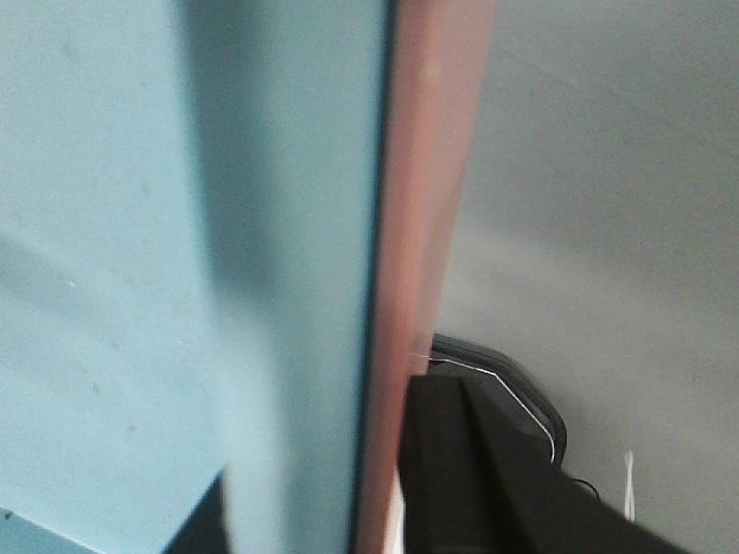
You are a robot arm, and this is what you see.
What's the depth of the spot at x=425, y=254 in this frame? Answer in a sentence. It's 104 mm away.
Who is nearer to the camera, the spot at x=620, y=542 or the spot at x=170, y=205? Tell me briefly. Closer: the spot at x=620, y=542
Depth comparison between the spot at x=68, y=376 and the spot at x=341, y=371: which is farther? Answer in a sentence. The more distant is the spot at x=68, y=376.
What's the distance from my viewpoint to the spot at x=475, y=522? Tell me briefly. 84 mm or so.
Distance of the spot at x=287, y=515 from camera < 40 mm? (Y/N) N.
